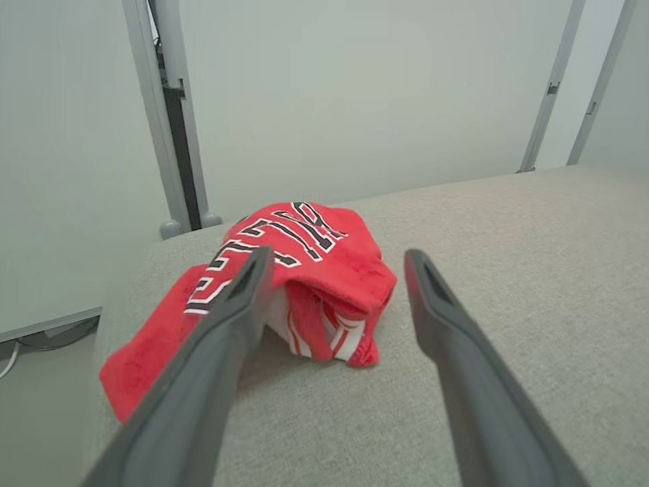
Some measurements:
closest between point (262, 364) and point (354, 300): Point (354, 300).
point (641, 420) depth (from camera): 199 mm.
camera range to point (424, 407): 208 mm.
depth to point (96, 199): 599 mm.
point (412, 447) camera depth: 189 mm.
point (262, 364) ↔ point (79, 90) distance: 537 mm.
